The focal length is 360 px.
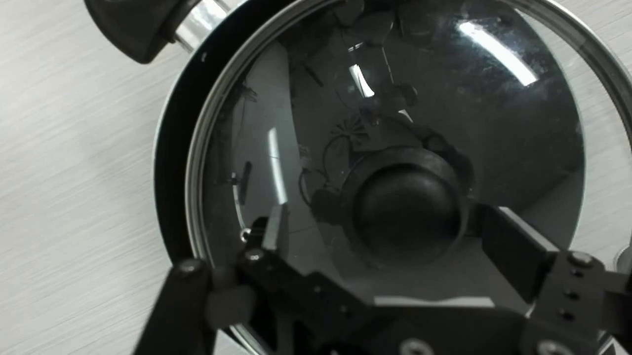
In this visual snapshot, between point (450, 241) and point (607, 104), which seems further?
point (607, 104)

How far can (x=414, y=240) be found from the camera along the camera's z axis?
150mm

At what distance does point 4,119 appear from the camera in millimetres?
295

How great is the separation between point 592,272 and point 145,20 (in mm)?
219

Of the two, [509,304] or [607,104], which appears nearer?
[509,304]

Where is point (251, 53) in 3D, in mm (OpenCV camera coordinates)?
(-36, -68, 196)

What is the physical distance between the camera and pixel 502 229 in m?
0.147

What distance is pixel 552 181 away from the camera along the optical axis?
0.630 ft

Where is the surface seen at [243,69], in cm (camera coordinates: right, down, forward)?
(-4.1, -6.0, 19.9)

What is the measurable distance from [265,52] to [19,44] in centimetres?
23.0

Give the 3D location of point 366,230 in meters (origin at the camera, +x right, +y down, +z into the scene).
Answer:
(0.020, 0.021, 0.151)

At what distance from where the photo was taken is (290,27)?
18.9 centimetres

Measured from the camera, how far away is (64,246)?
0.314 meters

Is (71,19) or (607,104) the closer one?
(71,19)

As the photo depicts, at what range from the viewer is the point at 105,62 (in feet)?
0.949

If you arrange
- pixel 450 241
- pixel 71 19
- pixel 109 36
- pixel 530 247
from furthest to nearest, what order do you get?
pixel 71 19 → pixel 109 36 → pixel 450 241 → pixel 530 247

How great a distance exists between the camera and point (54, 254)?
12.41 inches

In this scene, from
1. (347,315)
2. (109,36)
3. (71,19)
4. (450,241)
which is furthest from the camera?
(71,19)

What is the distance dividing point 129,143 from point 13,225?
126 mm

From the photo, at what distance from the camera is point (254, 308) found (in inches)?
4.55

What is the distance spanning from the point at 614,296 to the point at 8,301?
427mm

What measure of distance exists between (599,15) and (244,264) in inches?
13.76

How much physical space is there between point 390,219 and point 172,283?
86 millimetres
